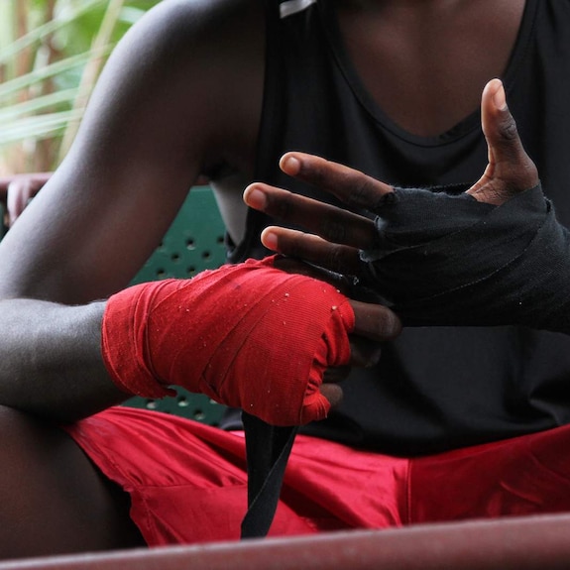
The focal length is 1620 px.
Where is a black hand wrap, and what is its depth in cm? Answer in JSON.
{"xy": [484, 264], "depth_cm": 102.7}
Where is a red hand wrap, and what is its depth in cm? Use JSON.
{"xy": [232, 338], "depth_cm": 102.3}
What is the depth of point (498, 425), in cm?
126.8
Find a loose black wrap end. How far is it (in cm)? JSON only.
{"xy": [264, 472], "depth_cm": 108.5}
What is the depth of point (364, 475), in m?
1.25
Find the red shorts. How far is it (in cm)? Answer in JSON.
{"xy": [429, 486], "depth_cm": 124.8}
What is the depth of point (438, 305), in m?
1.06
